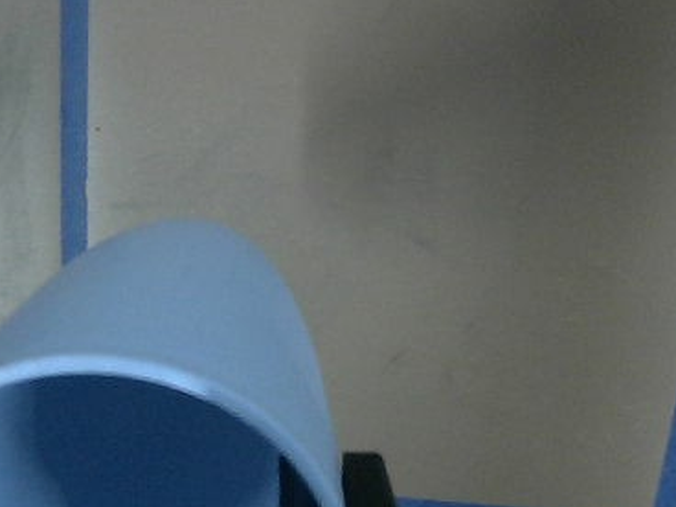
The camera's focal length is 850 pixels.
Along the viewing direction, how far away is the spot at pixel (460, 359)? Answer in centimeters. 33.0 cm, roughly.
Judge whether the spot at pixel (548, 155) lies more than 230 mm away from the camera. yes
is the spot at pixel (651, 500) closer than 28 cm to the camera no
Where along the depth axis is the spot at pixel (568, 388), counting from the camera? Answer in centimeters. I'd estimate 33.6 cm.
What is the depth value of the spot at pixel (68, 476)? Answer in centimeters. The spot at pixel (68, 476) sits about 19.0 cm away.
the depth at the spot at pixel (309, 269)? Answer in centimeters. The spot at pixel (309, 269) sits about 31.7 cm away.
